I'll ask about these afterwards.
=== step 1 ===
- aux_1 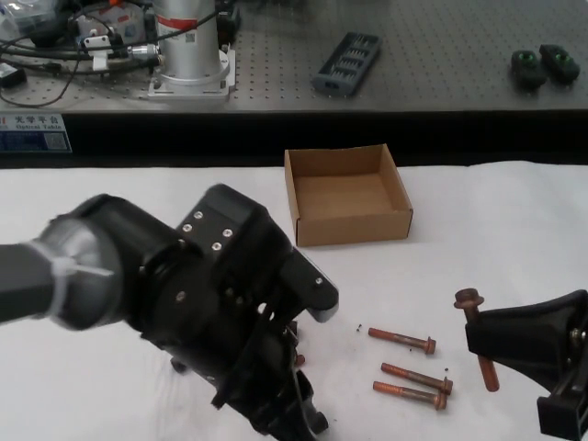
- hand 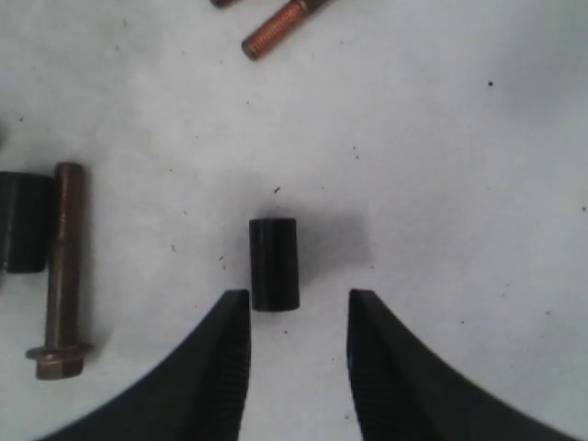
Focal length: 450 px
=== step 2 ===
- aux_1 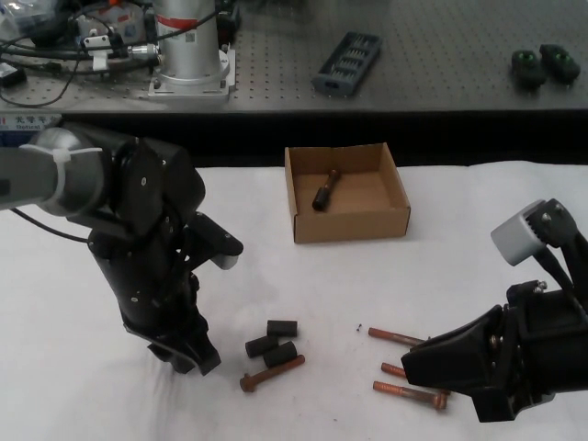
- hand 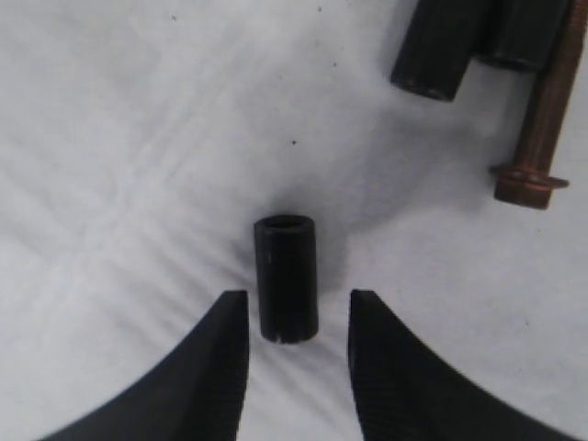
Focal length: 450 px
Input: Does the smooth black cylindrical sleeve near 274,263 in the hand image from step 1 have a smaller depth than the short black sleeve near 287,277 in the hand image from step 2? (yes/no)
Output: No.
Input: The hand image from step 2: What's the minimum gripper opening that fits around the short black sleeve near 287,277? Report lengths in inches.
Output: About 0.7 in.
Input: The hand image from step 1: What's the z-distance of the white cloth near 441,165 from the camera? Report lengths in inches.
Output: About 7.5 in.
